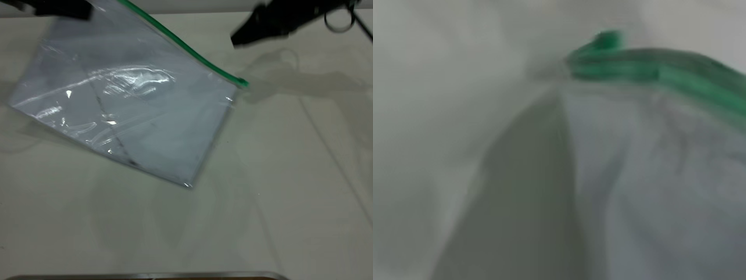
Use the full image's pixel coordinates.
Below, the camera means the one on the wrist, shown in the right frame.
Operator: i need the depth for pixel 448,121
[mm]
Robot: approx. 345 millimetres
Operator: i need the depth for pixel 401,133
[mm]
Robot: approx. 331 millimetres
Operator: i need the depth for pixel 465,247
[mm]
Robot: approx. 310 millimetres
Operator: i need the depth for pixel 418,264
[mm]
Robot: approx. 297 millimetres
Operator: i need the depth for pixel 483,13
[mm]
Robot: approx. 397 millimetres
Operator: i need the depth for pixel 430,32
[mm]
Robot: approx. 374 millimetres
